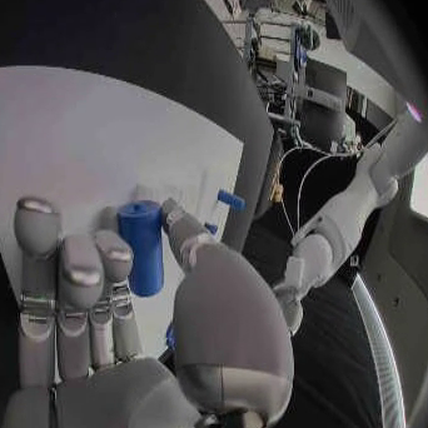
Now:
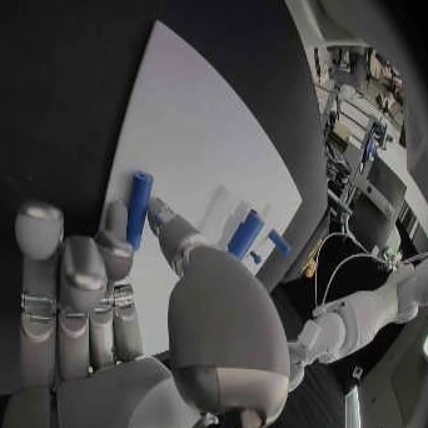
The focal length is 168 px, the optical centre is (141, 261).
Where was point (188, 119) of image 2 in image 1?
[54, 151]
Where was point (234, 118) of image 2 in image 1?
[117, 107]
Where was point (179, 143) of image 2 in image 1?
[56, 183]
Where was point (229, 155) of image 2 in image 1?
[129, 152]
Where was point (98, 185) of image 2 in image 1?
out of view
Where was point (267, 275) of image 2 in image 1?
[234, 231]
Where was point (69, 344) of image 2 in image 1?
moved
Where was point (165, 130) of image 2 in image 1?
[32, 183]
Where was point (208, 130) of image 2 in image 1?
[87, 144]
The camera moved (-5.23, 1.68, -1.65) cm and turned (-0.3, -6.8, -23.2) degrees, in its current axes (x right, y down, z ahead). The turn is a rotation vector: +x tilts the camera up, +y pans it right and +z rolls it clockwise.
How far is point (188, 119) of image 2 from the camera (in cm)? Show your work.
In image 1: (54, 151)
Lens distortion: too large to triangulate
Depth by eye ≈ 10.7 cm
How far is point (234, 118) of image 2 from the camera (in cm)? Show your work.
In image 1: (117, 107)
Lens distortion: too large to triangulate
Depth by eye ≈ 11.6 cm
